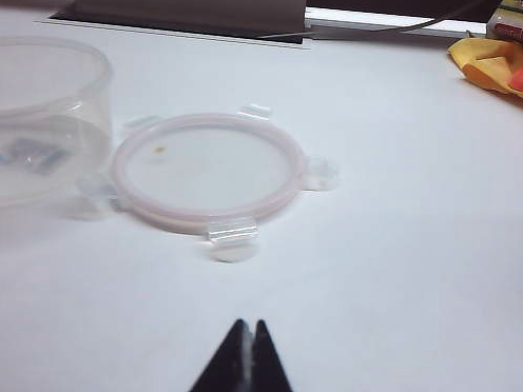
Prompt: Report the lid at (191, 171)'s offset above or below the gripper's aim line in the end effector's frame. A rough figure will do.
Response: Move 15 cm down.

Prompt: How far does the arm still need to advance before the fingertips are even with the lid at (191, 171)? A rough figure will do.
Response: 26 cm along the approach axis.

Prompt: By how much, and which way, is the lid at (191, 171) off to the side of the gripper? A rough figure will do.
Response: Estimate: 8 cm to the left.

